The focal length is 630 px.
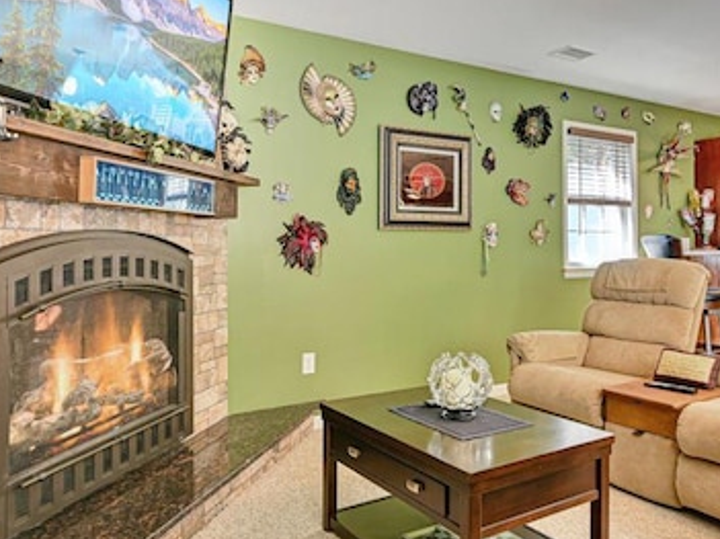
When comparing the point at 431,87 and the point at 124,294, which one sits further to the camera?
the point at 431,87

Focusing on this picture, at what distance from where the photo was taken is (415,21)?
12.5 feet

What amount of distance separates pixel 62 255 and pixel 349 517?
1538 millimetres

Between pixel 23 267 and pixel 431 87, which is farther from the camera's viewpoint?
pixel 431 87

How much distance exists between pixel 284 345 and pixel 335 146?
134 centimetres

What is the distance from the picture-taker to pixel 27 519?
2266 millimetres

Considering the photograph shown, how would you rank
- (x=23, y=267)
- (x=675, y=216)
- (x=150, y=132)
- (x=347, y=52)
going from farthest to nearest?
(x=675, y=216), (x=347, y=52), (x=150, y=132), (x=23, y=267)

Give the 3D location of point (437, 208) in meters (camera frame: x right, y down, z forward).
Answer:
(0.58, -0.46, 4.64)

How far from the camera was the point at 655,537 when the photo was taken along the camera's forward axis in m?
2.56

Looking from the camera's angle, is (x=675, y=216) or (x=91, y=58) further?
(x=675, y=216)

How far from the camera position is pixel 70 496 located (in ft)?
8.03

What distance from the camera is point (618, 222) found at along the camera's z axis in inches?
230

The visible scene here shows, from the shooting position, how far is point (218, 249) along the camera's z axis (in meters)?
3.59

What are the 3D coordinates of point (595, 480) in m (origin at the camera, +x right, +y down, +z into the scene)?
(0.81, 0.72, 2.16)

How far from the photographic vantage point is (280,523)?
2.75 m

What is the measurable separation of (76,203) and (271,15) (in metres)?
1.96

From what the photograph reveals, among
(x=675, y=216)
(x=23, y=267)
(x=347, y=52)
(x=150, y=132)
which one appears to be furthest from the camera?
(x=675, y=216)

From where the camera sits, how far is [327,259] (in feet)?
13.7

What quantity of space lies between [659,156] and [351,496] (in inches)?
185

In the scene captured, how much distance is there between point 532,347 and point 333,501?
1.59 metres

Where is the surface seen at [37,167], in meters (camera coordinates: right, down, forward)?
(-1.04, -0.34, 2.09)

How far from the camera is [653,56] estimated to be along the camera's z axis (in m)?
4.43

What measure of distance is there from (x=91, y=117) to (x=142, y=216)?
0.63 metres
